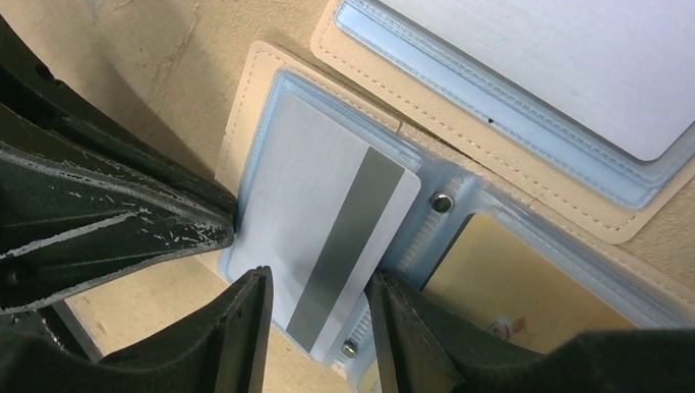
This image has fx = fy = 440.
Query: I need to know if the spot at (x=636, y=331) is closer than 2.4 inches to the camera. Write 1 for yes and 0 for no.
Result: 1
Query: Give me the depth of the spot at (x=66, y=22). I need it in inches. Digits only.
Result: 7.8
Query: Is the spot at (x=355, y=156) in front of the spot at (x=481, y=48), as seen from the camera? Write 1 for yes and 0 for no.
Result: 0
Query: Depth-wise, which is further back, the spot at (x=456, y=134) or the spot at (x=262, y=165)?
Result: spot at (x=262, y=165)
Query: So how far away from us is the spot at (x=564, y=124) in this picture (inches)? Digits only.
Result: 4.4
